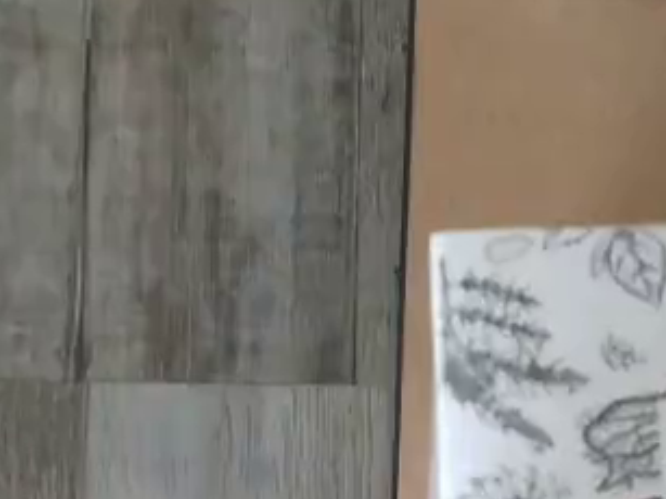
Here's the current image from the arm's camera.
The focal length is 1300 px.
**Question:** What's the spatial distance between the surface at x=152, y=205 and the tan board at x=582, y=98 (cm)?
**Answer:** 14.9

**Question:** Find the distance between the tan board at x=582, y=98 and the camera. Measure in cm.
**Answer:** 34.3

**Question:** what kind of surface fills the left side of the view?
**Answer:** grey wood-look planks

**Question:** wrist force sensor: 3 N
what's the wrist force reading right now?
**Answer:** The wrist force sensor reads 3 N.

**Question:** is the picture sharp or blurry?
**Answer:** It's a bit blurry, with soft detail throughout.

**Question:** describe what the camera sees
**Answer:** A white item printed with grey plant-like drawings sits at the lower right over a plain tan surface, with grey wood-look planks to the left.

**Question:** how about the surface at x=152, y=205, is it farther than 20 cm from the camera
True or false?
**Answer:** true

